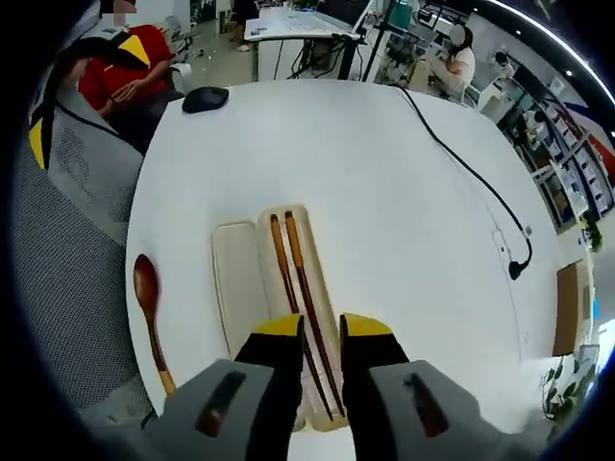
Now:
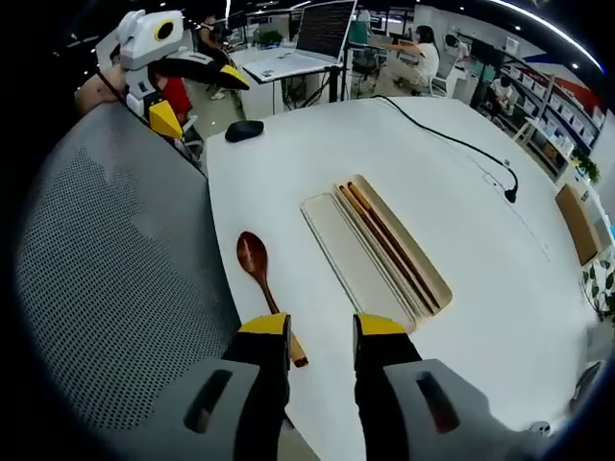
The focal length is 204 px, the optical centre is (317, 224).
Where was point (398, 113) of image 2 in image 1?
[413, 114]
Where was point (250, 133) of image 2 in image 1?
[208, 105]
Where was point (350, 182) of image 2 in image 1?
[289, 213]
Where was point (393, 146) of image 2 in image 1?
[386, 160]
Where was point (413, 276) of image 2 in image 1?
[322, 379]
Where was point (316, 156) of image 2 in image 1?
[267, 153]
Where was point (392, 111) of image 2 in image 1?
[407, 109]
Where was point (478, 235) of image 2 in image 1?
[450, 329]
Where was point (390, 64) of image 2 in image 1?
[429, 60]
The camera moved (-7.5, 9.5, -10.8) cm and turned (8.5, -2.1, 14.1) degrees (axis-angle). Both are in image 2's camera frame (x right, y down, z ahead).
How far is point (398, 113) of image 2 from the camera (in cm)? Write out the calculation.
In image 1: (413, 114)
Lens distortion: too large to triangulate
Estimated depth ≈ 52.5 cm
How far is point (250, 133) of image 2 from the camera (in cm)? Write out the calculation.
In image 1: (208, 105)
Lens distortion: too large to triangulate
Estimated depth ≈ 43.1 cm
